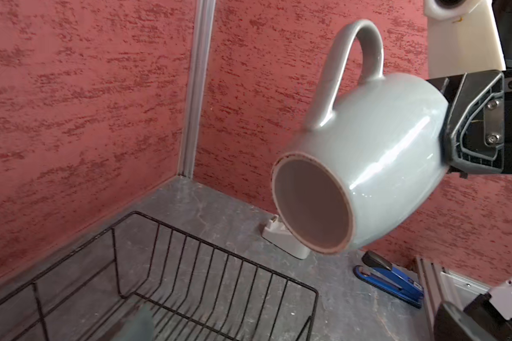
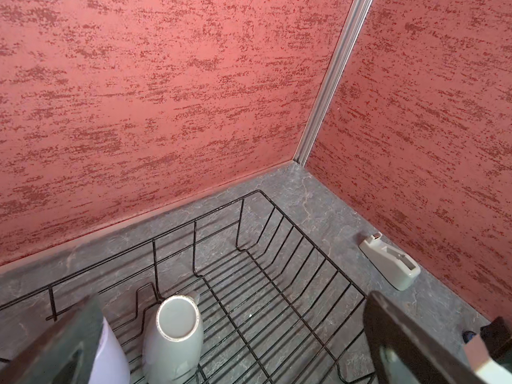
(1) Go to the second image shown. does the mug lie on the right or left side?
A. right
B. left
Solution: B. left
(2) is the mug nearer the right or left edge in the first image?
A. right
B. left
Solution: A. right
